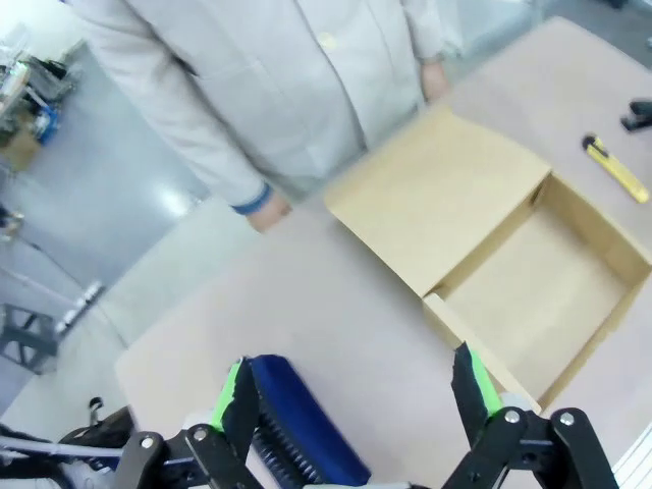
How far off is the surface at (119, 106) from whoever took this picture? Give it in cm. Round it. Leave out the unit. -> 218
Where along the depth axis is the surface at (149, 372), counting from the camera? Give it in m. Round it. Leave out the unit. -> 0.52
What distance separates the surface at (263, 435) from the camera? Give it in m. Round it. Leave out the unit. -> 0.35
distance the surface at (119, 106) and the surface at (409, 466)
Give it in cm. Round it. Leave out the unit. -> 269
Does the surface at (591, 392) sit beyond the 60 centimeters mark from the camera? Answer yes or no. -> no
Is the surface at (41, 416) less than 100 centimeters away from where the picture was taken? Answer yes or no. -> no
